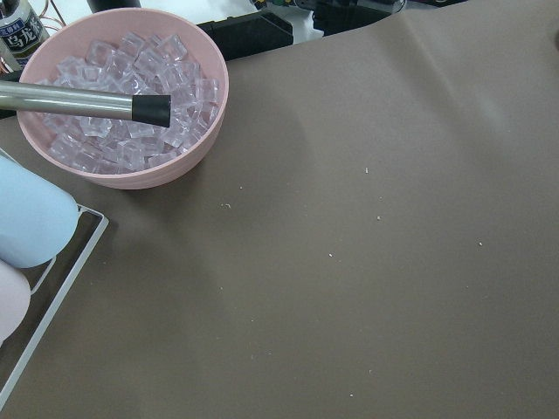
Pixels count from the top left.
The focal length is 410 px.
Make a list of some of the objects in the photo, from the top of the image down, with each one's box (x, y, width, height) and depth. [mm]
pink bowl: [17, 8, 212, 181]; 431 mm
clear plastic ice cube: [119, 32, 26, 27]; 437 mm
clear plastic ice cube: [156, 34, 32, 28]; 441 mm
clear plastic ice cube: [86, 40, 30, 27]; 433 mm
clear plastic ice cube: [134, 48, 32, 30]; 434 mm
clear plastic ice cube: [103, 51, 31, 32]; 434 mm
clear plastic ice cube: [175, 60, 25, 23]; 442 mm
clear plastic ice cube: [117, 70, 31, 24]; 426 mm
clear plastic ice cube: [196, 79, 22, 24]; 435 mm
silver metal muddler: [0, 81, 170, 46]; 386 mm
clear plastic ice cube: [79, 117, 33, 21]; 409 mm
clear plastic ice cube: [125, 120, 30, 19]; 417 mm
clear plastic ice cube: [47, 134, 32, 32]; 391 mm
clear plastic ice cube: [138, 136, 26, 21]; 417 mm
clear plastic ice cube: [117, 141, 28, 30]; 407 mm
clear plastic ice cube: [148, 151, 30, 17]; 401 mm
light blue cup: [0, 155, 79, 113]; 307 mm

